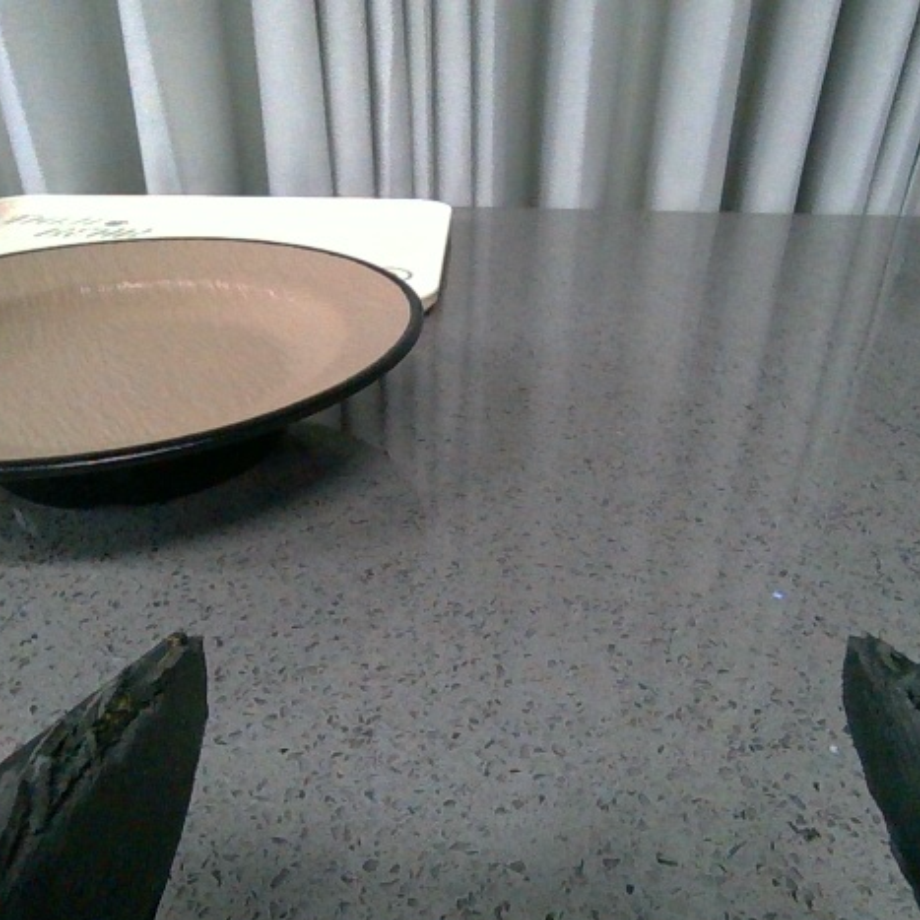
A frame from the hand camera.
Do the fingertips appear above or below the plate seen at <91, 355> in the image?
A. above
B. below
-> B.
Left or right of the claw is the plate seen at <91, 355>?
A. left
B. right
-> A.
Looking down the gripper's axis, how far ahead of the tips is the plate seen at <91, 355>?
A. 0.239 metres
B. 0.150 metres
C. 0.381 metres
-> A.
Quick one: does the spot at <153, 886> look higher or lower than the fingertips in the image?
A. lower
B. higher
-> A.
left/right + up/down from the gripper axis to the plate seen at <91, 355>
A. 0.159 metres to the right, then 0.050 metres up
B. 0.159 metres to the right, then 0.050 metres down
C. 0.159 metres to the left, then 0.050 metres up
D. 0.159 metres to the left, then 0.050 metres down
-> D.
